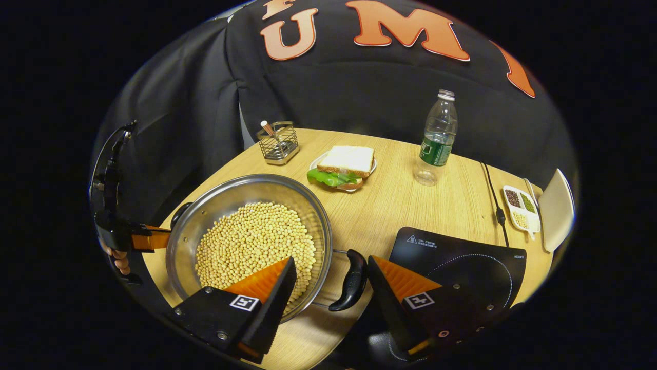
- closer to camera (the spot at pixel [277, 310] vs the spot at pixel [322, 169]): spot at pixel [277, 310]
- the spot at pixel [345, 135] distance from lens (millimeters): 527
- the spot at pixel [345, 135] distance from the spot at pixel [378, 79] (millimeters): 254
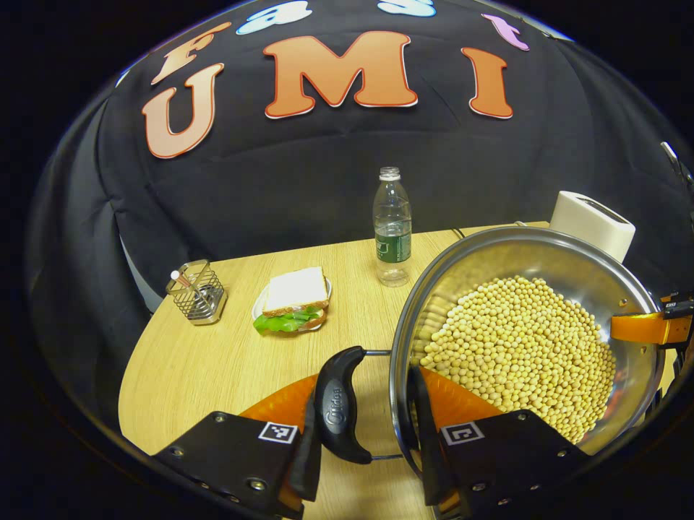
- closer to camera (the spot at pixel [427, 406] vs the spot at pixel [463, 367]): spot at pixel [427, 406]
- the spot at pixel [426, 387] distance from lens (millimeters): 94
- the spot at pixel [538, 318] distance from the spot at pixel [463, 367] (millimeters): 100
